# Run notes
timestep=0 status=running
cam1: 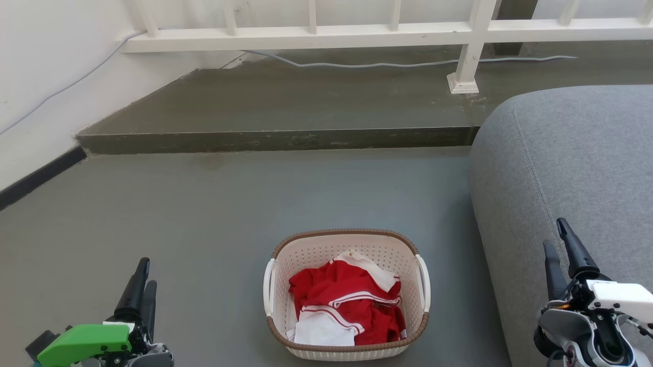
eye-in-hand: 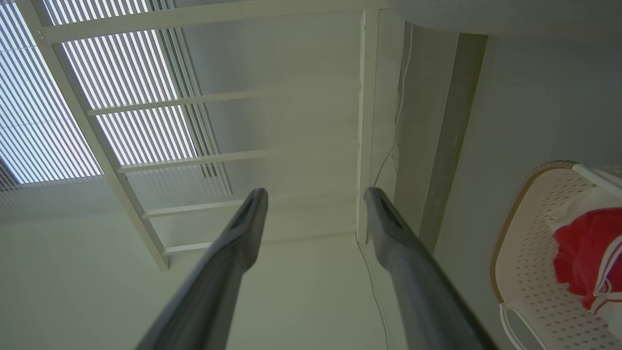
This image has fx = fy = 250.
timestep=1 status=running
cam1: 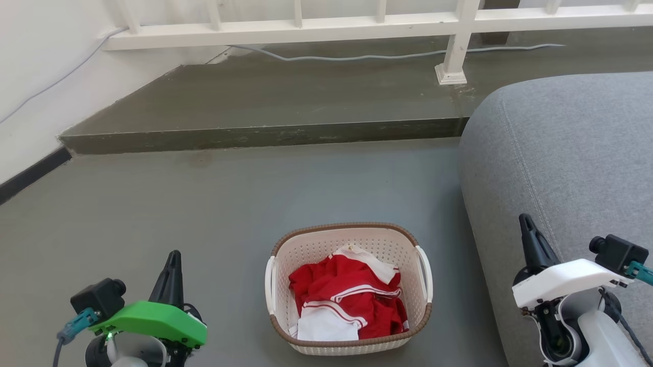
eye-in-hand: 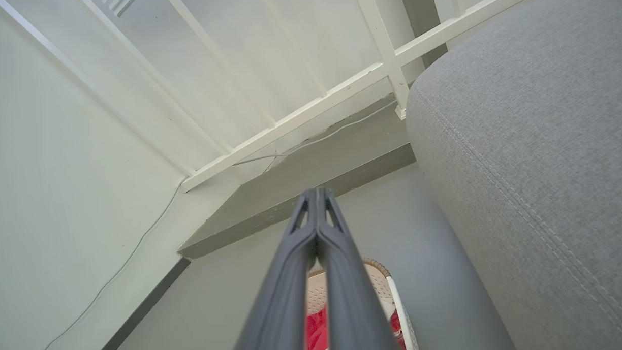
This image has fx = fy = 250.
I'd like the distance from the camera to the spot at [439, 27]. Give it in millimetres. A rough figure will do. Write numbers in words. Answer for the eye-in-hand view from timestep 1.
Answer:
six hundred fifty-four millimetres
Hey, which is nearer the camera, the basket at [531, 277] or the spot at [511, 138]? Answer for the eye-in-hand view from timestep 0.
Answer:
the basket at [531, 277]
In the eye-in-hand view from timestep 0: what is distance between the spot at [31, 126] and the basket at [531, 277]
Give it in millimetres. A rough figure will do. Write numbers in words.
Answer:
one thousand six hundred eighty millimetres
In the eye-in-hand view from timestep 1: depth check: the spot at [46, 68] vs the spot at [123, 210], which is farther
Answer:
the spot at [123, 210]
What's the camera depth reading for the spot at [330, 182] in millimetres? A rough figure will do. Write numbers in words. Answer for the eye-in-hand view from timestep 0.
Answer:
one thousand one hundred thirty-nine millimetres
